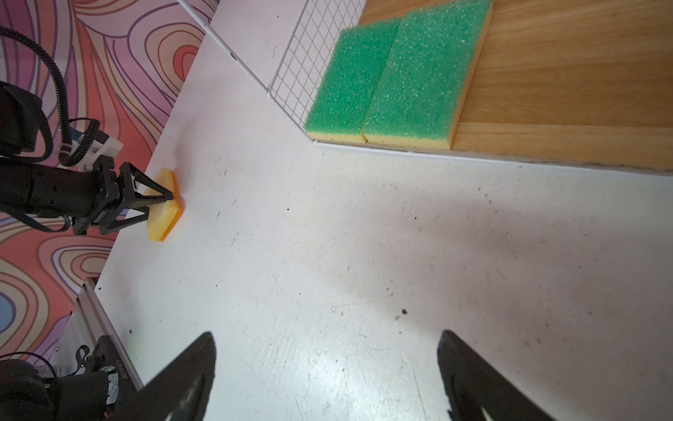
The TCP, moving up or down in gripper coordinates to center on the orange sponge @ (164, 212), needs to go 89 millimetres down.
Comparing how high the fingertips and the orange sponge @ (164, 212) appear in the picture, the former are lower.
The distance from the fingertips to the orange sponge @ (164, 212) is 398 millimetres.
